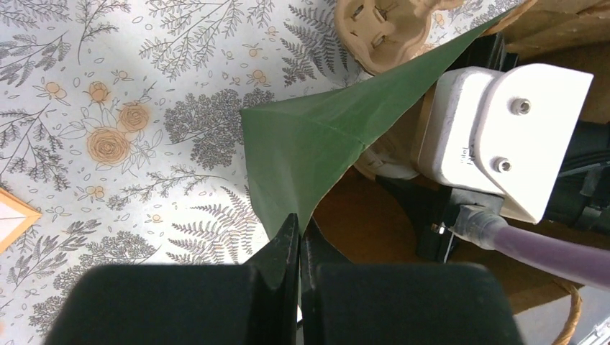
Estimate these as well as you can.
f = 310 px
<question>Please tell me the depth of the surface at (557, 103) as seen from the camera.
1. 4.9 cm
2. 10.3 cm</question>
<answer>2</answer>
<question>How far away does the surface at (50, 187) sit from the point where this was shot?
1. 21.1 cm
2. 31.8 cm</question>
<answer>2</answer>
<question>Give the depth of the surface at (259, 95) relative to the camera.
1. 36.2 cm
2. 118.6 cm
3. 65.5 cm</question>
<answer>1</answer>
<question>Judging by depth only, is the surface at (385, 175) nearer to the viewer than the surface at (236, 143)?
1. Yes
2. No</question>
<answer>1</answer>
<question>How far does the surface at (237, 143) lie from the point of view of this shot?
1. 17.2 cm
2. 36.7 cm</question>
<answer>2</answer>
